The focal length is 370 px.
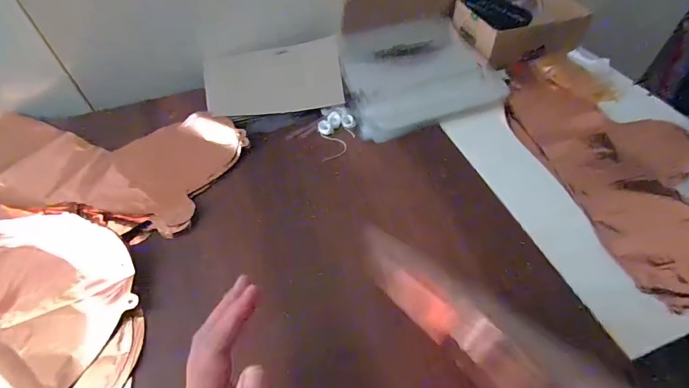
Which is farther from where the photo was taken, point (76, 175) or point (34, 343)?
point (76, 175)

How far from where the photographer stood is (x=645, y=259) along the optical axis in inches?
19.96

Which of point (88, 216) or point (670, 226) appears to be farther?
point (670, 226)

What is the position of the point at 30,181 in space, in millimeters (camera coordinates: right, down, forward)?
(-408, -16, 480)

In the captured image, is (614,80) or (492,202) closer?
(492,202)

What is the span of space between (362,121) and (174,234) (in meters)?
0.29

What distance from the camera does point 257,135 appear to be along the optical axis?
52.5 cm

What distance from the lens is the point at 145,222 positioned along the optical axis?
436 millimetres

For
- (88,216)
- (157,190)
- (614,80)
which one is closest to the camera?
(88,216)

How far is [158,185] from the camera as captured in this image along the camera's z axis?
470 millimetres

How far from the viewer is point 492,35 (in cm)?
57.0

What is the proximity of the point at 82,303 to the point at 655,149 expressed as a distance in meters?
0.73

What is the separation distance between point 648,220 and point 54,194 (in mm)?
794

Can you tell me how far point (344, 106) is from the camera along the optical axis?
544 millimetres

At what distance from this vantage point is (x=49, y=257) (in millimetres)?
394

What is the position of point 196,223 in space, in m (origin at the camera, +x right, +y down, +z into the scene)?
(-0.177, 0.036, 0.440)

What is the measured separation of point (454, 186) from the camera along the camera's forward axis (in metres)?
0.46

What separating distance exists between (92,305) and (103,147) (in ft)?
0.85

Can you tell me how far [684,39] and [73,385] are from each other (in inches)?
33.07

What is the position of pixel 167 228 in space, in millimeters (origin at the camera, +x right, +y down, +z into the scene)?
(-205, 40, 426)

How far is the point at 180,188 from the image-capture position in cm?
46.4

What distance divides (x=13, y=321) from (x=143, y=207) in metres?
0.16

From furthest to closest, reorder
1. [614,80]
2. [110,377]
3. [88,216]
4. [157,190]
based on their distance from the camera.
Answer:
1. [614,80]
2. [157,190]
3. [88,216]
4. [110,377]
